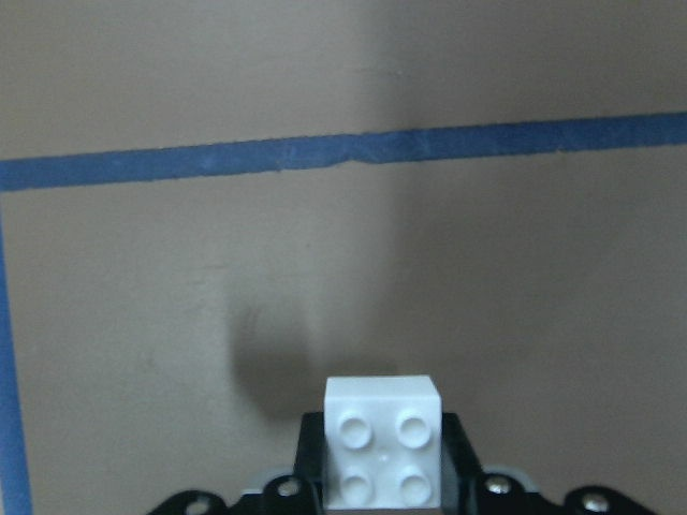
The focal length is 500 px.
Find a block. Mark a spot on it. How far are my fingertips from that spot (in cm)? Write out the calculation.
Where the fingertips would meet: at (384, 438), depth ≈ 16.0 cm
Block: at (382, 421), depth ≈ 13.5 cm
Forward = object depth - fingertip depth = 13.5 - 16.0 = -2.5 cm
Right of the fingertips ≈ -0.3 cm
Down from the fingertips ≈ -1.4 cm
Straight-line distance = √(forward² + right² + down²) = √((-2.5)² + (-0.3)² + (-1.4)²) = 2.9 cm
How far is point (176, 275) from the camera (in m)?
0.165
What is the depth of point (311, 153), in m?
0.162
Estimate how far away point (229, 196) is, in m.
0.164
